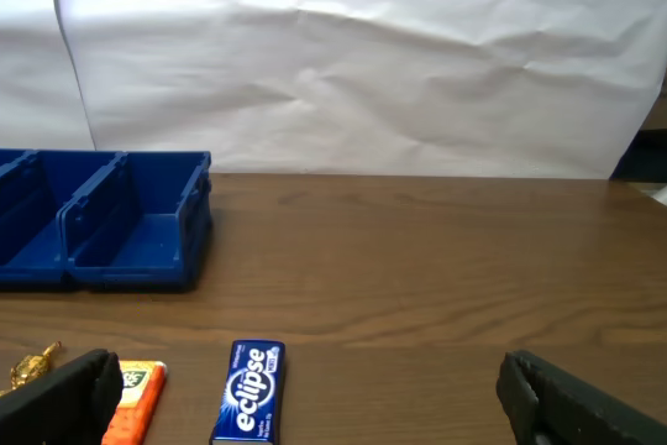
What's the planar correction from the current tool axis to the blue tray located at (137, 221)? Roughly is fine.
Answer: 22 centimeters to the left, 15 centimeters down
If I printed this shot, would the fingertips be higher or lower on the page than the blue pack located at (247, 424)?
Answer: higher
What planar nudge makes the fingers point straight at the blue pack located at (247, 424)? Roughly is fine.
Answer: 4 centimeters to the left, 15 centimeters down
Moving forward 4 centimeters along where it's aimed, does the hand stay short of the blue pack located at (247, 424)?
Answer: yes
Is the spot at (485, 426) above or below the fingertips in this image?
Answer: below
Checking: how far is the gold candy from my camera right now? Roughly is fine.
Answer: 28 centimeters
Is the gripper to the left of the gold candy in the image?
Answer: no
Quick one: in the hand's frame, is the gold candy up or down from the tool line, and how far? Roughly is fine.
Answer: 15 centimeters down
